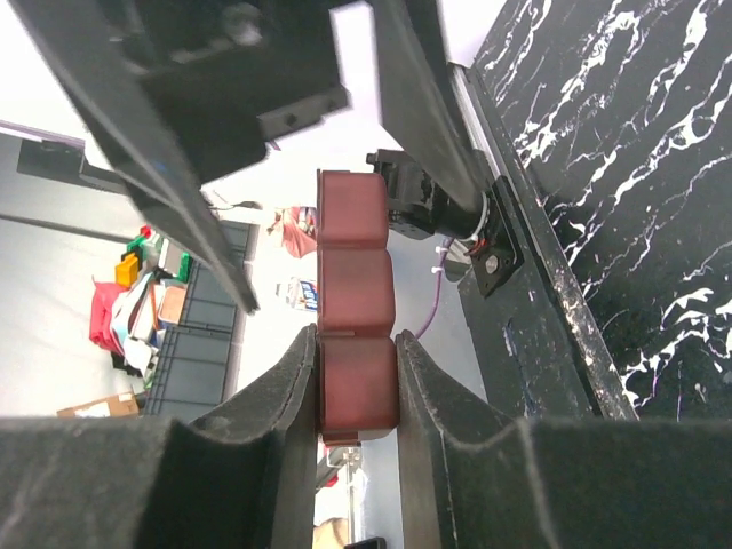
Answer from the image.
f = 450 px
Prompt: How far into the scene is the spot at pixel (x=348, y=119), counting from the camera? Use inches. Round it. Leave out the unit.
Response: 30

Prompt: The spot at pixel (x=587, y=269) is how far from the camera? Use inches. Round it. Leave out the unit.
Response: 15

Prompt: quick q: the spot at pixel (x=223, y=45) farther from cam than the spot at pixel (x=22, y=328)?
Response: no

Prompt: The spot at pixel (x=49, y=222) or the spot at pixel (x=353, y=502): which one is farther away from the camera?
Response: spot at pixel (x=49, y=222)

